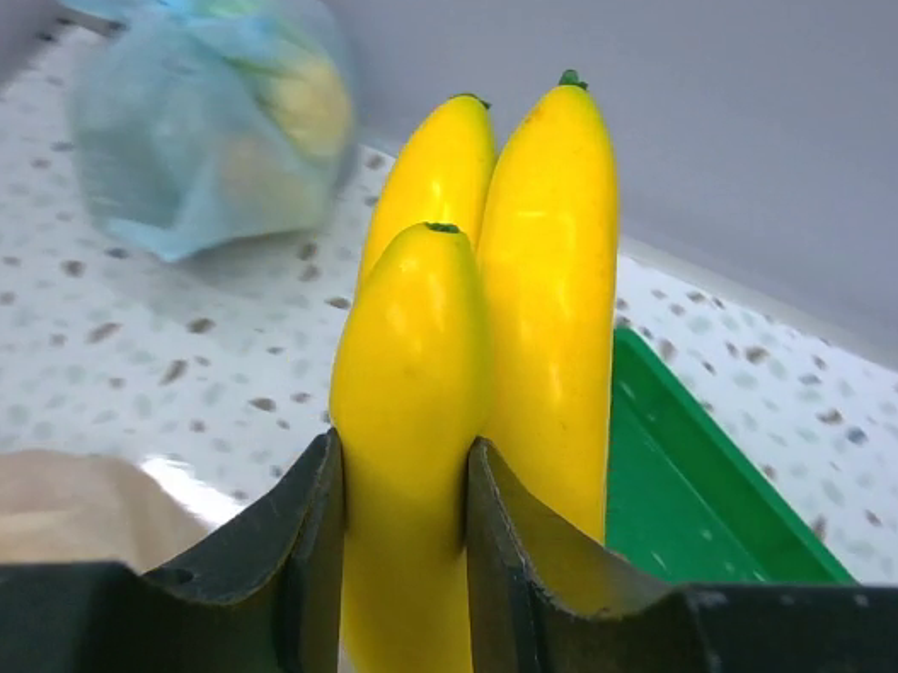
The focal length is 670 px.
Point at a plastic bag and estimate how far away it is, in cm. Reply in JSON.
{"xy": [212, 115], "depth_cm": 45.3}
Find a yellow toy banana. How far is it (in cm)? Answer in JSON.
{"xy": [411, 389], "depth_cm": 12.1}
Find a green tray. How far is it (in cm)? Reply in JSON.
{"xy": [692, 511], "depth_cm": 48.9}
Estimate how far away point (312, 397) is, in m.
0.53
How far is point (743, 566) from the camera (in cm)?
47.1
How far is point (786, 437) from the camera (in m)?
0.52
